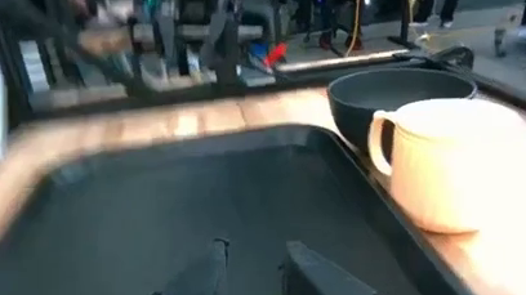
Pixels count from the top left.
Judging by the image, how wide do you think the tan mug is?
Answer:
0.117 m
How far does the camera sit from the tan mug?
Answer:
0.307 m
